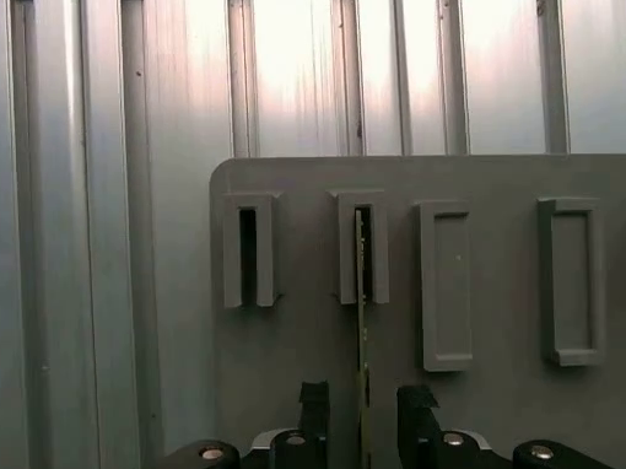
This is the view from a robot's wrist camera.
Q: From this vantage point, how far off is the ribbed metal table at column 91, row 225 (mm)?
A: I'd estimate 182 millimeters.
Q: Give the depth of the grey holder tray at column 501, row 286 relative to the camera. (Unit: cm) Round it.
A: Estimated at 17 centimeters.
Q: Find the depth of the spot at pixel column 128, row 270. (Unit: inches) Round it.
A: That's 7 inches.
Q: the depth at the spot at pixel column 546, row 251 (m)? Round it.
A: I'd estimate 0.17 meters.
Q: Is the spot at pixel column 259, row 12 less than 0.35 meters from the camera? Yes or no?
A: Yes
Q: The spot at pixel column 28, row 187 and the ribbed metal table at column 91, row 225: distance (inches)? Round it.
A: ~1 inch
